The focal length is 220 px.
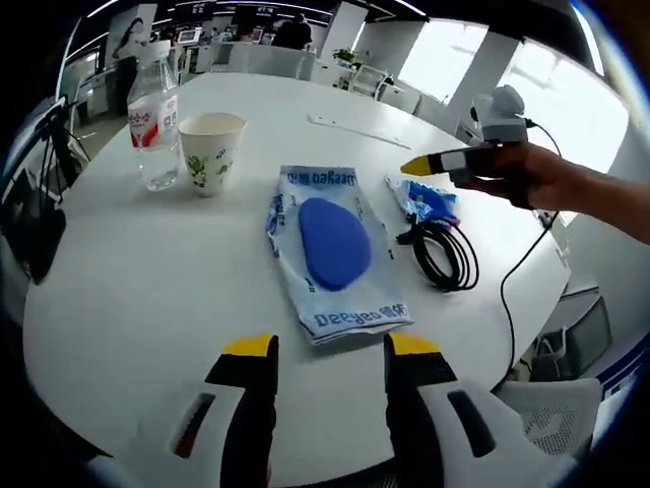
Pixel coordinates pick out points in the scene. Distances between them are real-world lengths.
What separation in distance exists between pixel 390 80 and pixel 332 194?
140.26 inches

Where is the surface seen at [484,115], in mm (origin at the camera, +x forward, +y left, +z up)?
(172, -181, 149)

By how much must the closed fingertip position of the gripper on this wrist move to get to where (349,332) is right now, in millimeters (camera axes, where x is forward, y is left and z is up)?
(22, -16, -16)

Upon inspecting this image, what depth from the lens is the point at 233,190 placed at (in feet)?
0.752

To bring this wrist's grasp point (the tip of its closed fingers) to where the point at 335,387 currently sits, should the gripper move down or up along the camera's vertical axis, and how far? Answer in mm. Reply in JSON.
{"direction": "down", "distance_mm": 62}

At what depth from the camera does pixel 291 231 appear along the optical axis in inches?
8.45

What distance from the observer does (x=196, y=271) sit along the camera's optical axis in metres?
0.158

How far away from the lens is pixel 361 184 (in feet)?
1.054

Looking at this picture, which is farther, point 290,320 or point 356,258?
point 356,258

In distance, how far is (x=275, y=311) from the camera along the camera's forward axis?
163mm

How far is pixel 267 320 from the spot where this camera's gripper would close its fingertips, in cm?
5.9

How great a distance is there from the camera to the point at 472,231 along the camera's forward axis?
366mm

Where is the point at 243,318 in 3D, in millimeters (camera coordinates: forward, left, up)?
(150, 69, -60)

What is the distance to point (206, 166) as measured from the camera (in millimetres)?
179

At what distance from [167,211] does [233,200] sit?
0.260ft

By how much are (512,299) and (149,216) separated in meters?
0.559

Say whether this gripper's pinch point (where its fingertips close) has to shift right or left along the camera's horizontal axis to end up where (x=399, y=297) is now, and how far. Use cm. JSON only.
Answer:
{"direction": "right", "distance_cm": 7.1}

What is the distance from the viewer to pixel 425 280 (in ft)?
0.781

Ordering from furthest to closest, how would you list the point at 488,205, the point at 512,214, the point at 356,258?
the point at 512,214
the point at 488,205
the point at 356,258

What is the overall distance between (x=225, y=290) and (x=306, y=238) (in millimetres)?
92

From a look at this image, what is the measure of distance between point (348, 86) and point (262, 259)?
131.47 inches

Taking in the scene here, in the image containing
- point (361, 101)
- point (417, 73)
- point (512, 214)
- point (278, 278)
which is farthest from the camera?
point (417, 73)

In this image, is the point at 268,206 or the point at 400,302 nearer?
the point at 400,302

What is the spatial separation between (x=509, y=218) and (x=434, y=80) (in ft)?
11.673

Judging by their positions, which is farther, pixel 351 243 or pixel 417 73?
pixel 417 73

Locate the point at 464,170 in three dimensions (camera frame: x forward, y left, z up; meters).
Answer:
(0.211, -0.159, 0.085)

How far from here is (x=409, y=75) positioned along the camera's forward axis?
307.8 cm
